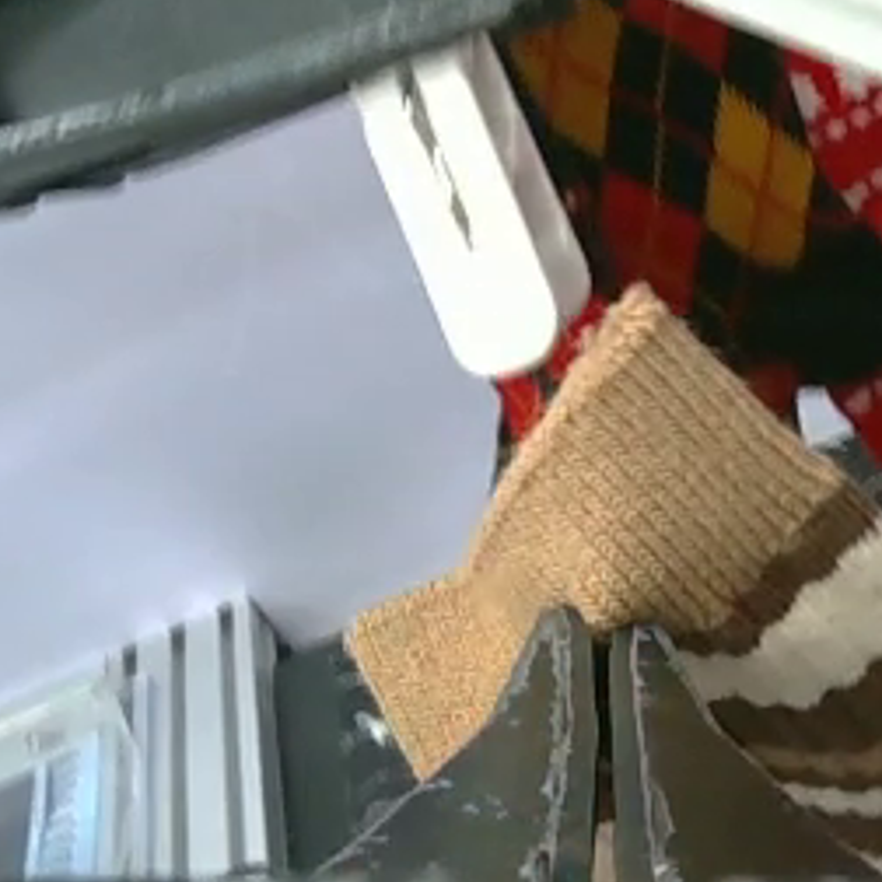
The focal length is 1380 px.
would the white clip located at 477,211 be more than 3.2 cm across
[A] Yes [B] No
[B]
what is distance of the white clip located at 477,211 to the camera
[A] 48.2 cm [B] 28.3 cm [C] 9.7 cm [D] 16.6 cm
[D]
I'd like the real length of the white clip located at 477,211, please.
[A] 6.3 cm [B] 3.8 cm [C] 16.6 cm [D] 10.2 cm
[B]
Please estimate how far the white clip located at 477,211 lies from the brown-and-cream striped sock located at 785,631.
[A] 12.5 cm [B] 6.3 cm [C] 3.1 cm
[B]
